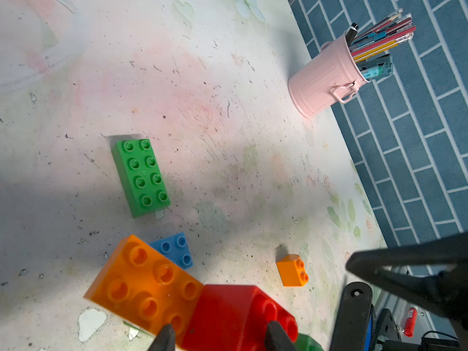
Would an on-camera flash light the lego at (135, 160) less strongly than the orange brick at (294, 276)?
no
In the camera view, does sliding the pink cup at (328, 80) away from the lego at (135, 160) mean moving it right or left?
right
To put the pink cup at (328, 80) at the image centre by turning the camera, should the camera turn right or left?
right
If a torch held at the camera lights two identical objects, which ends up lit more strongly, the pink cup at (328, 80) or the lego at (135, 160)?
the lego
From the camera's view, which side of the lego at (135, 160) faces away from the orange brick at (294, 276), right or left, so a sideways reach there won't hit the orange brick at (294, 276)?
left
